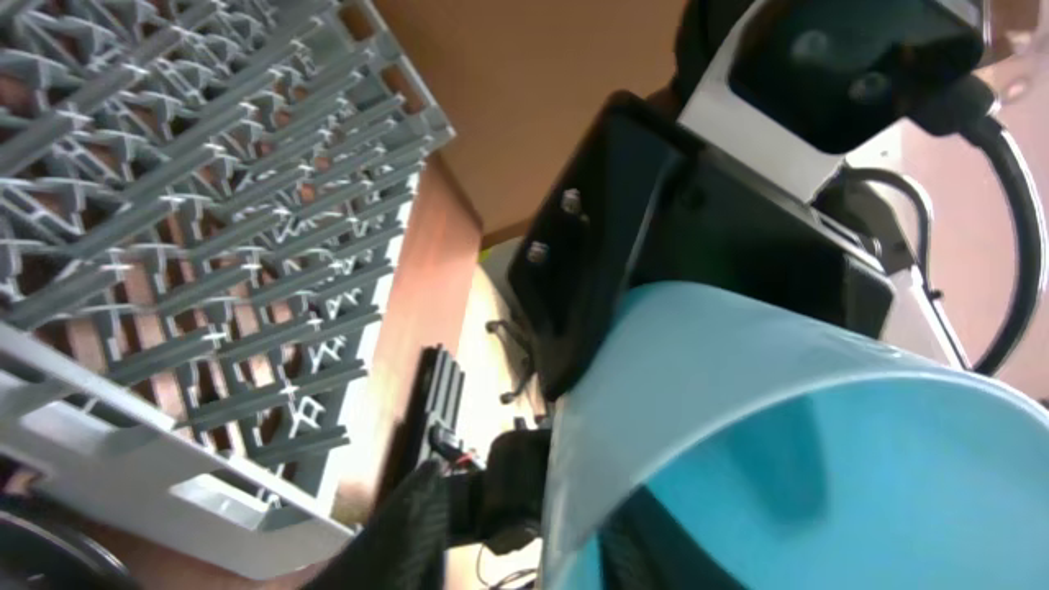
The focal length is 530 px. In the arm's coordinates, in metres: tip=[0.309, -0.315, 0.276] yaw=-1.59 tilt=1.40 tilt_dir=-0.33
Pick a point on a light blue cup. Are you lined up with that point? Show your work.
Light blue cup: pixel (843, 461)
Where the gripper would land if lowered vertically: left of the image
Offset right in the image ≈ 0.051 m
Offset up in the image ≈ 0.014 m
Image right, in the arm's axes = (cos(yaw), sin(yaw)) = (cos(-1.59), sin(-1.59)) = (-0.019, -1.000)
Image up, in the arm's axes = (-sin(yaw), cos(yaw)) = (1.000, -0.019)
Move = offset right × image right + offset up × image up = 0.051 × (-0.019, -1.000) + 0.014 × (1.000, -0.019) = (0.013, -0.051) m
Goal = tip + move = (0.309, -0.315) + (0.013, -0.051) = (0.322, -0.366) m
Distance to move = √(0.013² + (-0.051)²) = 0.053 m
Lined up (within 0.02 m)? 0.053 ≥ 0.02, so no
